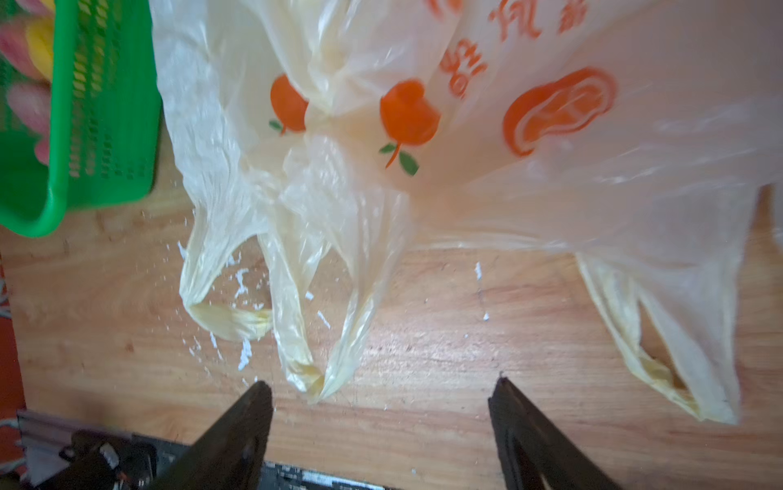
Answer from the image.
From the wrist cam's point of view, where is the green basket @ 99,172 relative to the gripper's aim, horizontally and vertically? Give it in centimeters. Write numbers in words.
left by twenty-eight centimetres, then up by two centimetres
